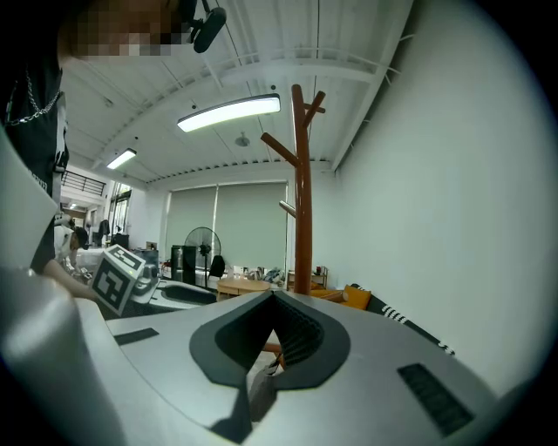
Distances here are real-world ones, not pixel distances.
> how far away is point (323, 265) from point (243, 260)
1.62 m
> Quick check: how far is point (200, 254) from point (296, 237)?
2.46 m
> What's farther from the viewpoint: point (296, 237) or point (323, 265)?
point (323, 265)
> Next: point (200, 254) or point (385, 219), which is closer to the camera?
point (385, 219)
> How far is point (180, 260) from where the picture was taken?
2.10 m
